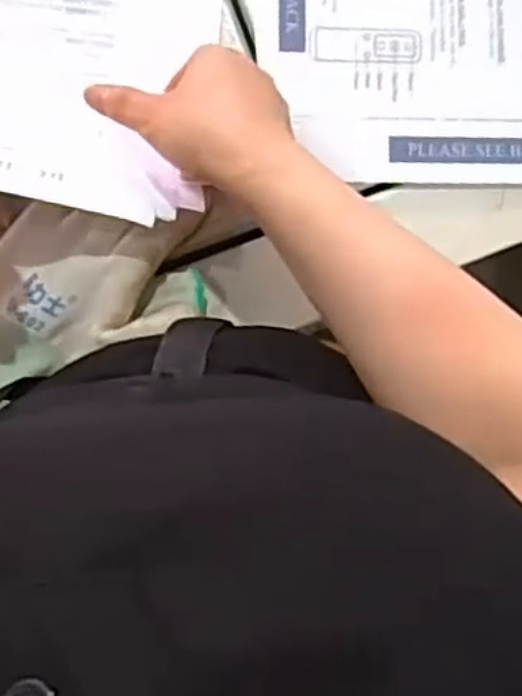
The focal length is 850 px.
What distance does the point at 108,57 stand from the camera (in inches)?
20.04

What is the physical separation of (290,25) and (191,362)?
9.27 inches

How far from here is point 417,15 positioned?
0.512 metres

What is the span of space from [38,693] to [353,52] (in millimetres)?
432

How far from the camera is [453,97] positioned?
0.515m

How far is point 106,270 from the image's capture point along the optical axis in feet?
1.586

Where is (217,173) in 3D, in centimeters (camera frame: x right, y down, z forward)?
(-2.1, -8.3, 39.8)

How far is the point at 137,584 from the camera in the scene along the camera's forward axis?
18.4 centimetres

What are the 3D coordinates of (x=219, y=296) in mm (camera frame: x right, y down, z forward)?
(-25, -33, 533)

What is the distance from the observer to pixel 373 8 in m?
0.511

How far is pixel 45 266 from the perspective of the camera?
493 mm

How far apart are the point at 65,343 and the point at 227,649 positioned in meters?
0.339

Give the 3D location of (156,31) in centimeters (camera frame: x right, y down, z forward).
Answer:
(-6.5, -19.4, 50.9)

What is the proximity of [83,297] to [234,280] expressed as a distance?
0.093 m

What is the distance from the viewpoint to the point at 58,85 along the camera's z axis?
19.85 inches

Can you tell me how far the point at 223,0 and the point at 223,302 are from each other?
18.7 cm

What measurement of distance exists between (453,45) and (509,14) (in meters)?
0.043

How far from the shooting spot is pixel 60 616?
0.588ft
